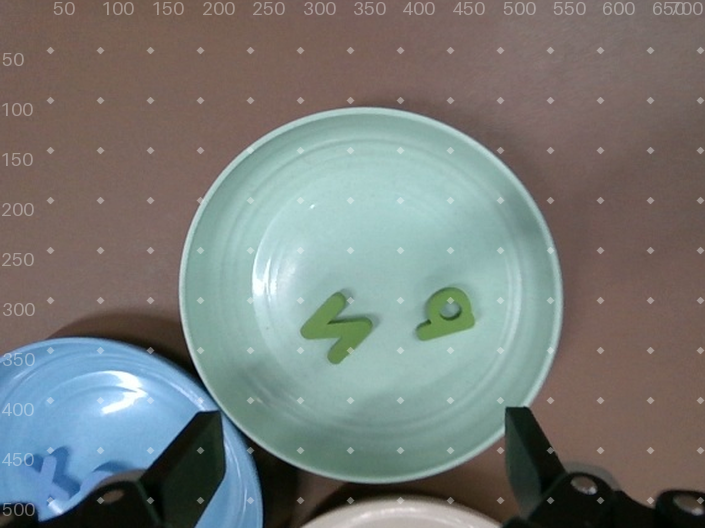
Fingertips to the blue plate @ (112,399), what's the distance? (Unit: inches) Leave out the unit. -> 8.3
